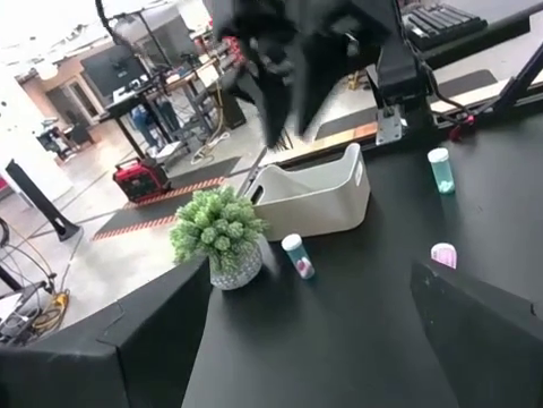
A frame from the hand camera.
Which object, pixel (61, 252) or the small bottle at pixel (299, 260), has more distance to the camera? pixel (61, 252)
